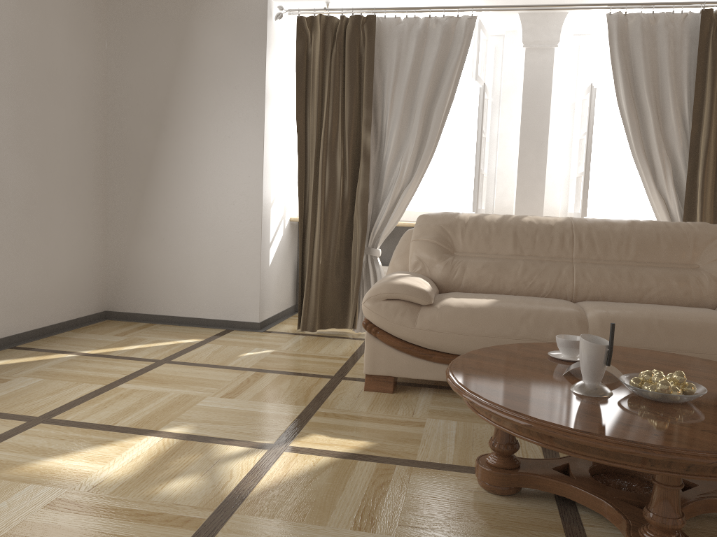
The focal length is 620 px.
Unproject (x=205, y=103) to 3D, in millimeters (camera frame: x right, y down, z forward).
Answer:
(-1067, -1155, 4332)

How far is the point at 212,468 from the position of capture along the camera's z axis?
2103 mm

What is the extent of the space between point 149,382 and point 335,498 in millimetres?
1503

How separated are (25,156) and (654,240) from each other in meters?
3.64

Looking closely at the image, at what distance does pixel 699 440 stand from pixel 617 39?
323cm

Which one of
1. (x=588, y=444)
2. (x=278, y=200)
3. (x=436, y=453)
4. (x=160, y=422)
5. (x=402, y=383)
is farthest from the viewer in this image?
(x=278, y=200)

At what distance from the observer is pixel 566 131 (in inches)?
191

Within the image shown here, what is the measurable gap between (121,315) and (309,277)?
1451 millimetres

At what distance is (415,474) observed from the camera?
2.12m

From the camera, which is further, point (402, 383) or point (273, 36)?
point (273, 36)

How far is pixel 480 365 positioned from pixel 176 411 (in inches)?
53.2

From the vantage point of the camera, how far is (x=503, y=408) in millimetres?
1633

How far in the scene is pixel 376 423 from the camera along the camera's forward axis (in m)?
2.61

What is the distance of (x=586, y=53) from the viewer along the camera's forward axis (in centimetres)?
475

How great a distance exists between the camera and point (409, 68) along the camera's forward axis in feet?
13.8

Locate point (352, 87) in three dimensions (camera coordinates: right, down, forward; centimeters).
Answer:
(-4, -124, 424)

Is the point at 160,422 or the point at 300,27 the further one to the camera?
the point at 300,27

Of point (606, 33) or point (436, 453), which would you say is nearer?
point (436, 453)

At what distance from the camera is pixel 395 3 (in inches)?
167

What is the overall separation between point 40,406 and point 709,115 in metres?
3.98

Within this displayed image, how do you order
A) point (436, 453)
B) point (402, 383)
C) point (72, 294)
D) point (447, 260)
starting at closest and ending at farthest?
point (436, 453) < point (402, 383) < point (447, 260) < point (72, 294)

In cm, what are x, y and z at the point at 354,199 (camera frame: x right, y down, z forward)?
(-3, -49, 439)

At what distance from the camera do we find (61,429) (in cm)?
239
